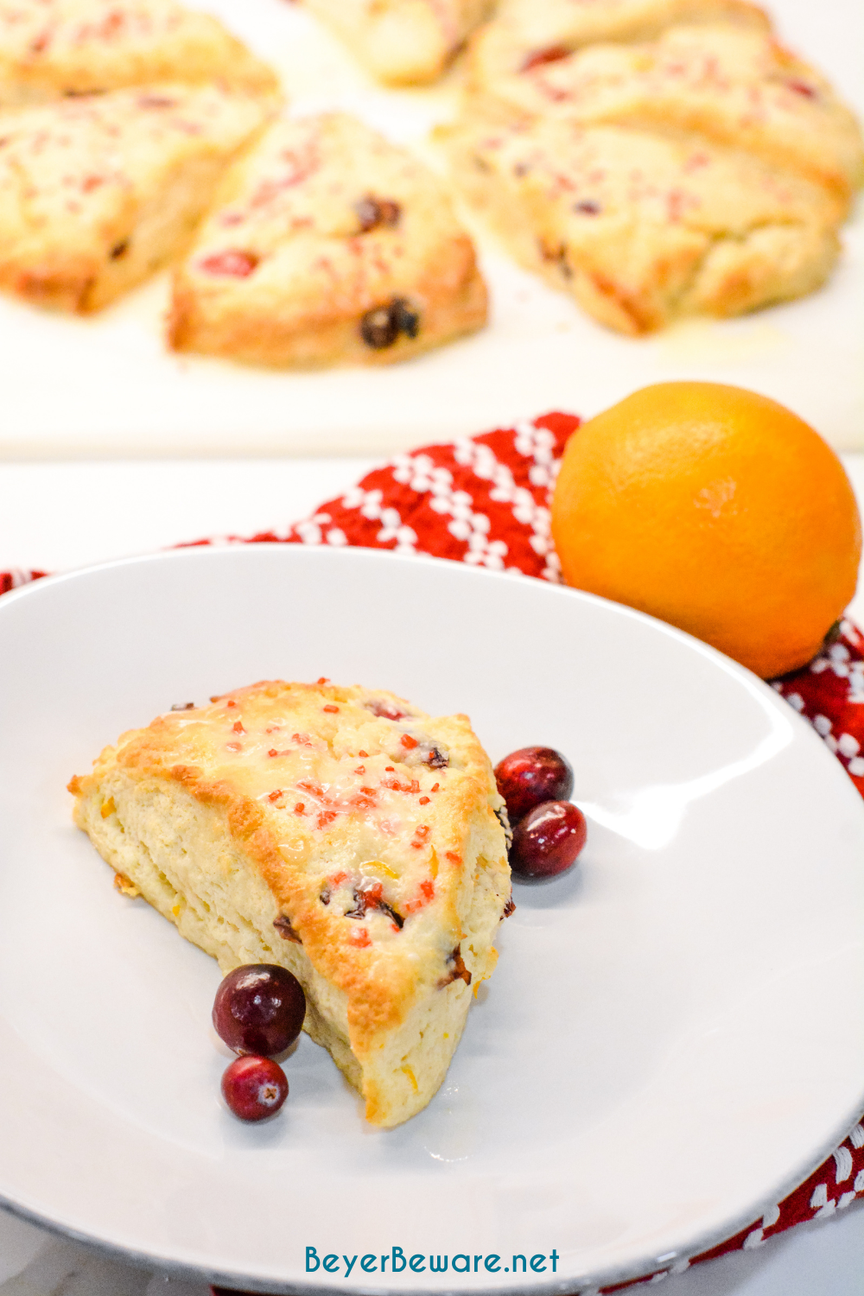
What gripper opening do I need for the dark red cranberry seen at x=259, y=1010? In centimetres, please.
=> Around 1.8 cm
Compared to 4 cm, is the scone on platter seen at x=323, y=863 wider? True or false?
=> True
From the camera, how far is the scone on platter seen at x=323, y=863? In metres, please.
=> Around 0.352 m
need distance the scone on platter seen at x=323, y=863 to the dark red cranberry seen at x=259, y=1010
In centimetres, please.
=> Around 3.1 cm
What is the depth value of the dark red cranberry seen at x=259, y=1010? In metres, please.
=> Around 0.339 m
